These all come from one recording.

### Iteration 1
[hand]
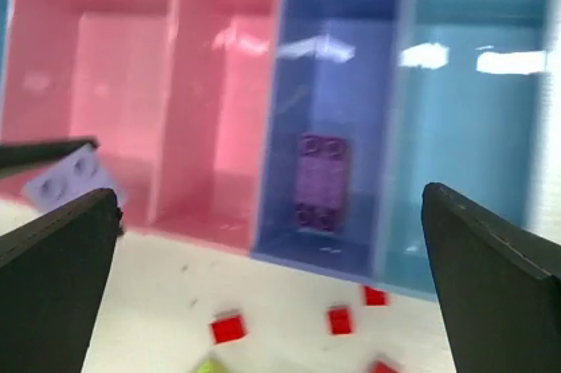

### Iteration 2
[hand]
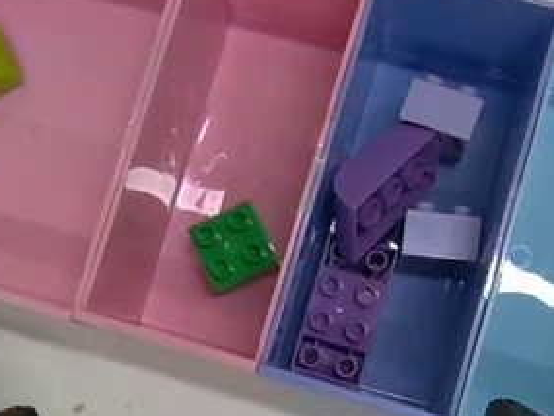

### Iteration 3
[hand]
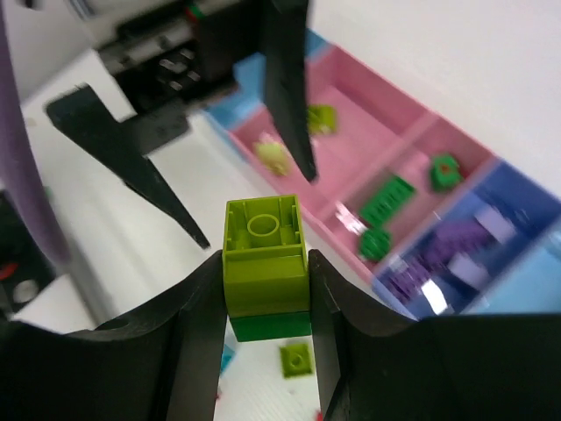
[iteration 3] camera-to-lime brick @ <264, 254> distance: 13.3 centimetres.
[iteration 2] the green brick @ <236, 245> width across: 3.2 centimetres.
